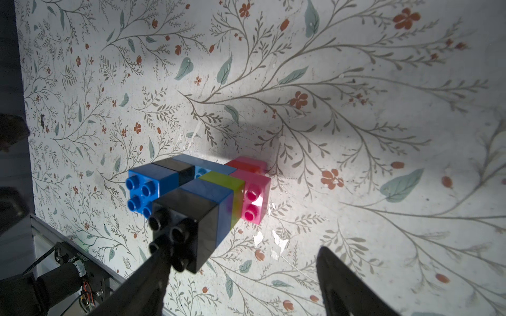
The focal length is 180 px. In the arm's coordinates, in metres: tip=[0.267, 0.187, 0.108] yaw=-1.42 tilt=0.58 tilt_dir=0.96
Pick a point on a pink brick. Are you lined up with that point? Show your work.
Pink brick: pixel (257, 186)
Where the gripper would land: (287, 199)
Gap right in the picture ≈ -0.010 m
Gap up in the picture ≈ 0.025 m
Picture right, in the arm's axes = (cos(yaw), sin(yaw)) = (cos(-1.42), sin(-1.42)) = (0.150, -0.989)
Picture up, in the arm's axes = (-sin(yaw), cos(yaw)) = (0.989, 0.150)
Move = gap right × picture right + gap up × picture up = -0.010 × (0.150, -0.989) + 0.025 × (0.989, 0.150) = (0.023, 0.014) m
New position = tip + move = (0.267, 0.187) + (0.023, 0.014) = (0.290, 0.201) m
Length of the move = √(0.023² + 0.014²) = 0.027 m
Lined up (within 0.02 m)? 0.027 ≥ 0.02, so no
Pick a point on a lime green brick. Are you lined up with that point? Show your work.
Lime green brick: pixel (227, 181)
Where the gripper would land: (287, 199)
Gap right in the picture ≈ -0.029 m
Gap up in the picture ≈ 0.030 m
Picture right, in the arm's axes = (cos(yaw), sin(yaw)) = (cos(-1.42), sin(-1.42)) = (0.150, -0.989)
Picture up, in the arm's axes = (-sin(yaw), cos(yaw)) = (0.989, 0.150)
Move = gap right × picture right + gap up × picture up = -0.029 × (0.150, -0.989) + 0.030 × (0.989, 0.150) = (0.025, 0.033) m
New position = tip + move = (0.267, 0.187) + (0.025, 0.033) = (0.292, 0.220) m
Length of the move = √(0.025² + 0.033²) = 0.041 m
Lined up (within 0.02 m)? 0.041 ≥ 0.02, so no
